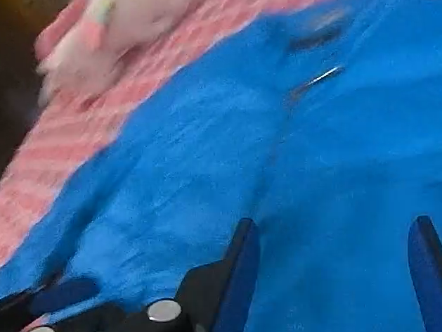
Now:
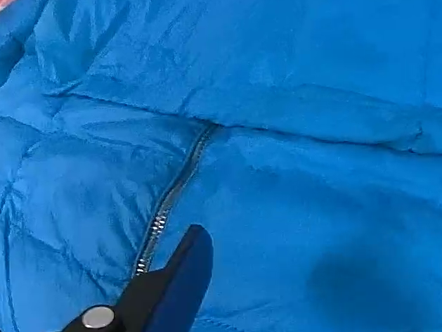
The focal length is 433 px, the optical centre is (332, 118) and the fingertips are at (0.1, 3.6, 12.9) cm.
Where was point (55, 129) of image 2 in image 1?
[126, 283]
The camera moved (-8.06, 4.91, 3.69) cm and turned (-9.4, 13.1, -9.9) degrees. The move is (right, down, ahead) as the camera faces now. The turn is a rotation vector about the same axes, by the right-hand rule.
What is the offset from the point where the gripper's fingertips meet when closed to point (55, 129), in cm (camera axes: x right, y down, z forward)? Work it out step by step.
Match in image 1: (126, 283)
Lens distortion: too large to triangulate
Estimated depth: about 23.1 cm
Right of the camera: about -17.4 cm
Down from the camera: about 0.7 cm
From the fingertips = (right, down, depth) - fingertips = (-17.4, 0.7, 23.1) - (0.1, 3.6, 12.9) = (-17.5, -2.9, 10.2) cm
If I closed now, would that point be between the fingertips? no
